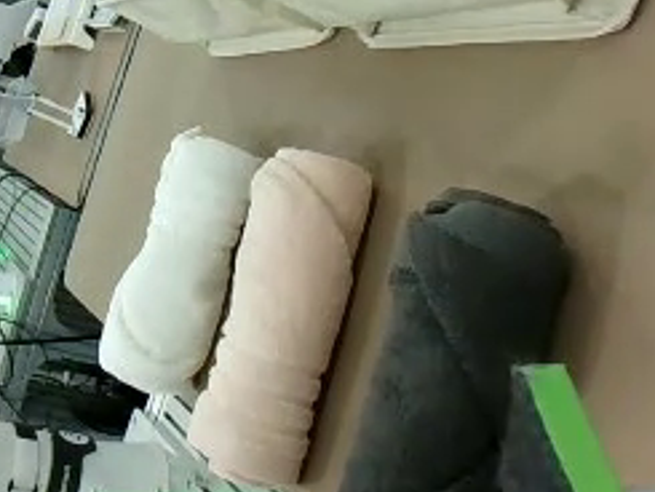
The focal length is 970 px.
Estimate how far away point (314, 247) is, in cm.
59.6
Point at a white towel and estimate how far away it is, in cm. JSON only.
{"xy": [172, 255], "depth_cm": 75.7}
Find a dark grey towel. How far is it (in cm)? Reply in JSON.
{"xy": [445, 391], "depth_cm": 41.7}
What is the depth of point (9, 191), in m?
2.780
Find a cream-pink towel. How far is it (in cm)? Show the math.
Location: (282, 311)
Opposite edges: (239, 481), (322, 157)
Size in the image = √((322 − 239)² + (481 − 157)²) = 334 px
Real size ≈ 21.2 cm
Depth = focal length × real size / size in the image = 970 × 21.2 / 334 = 61.6 cm
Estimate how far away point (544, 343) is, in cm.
43.2
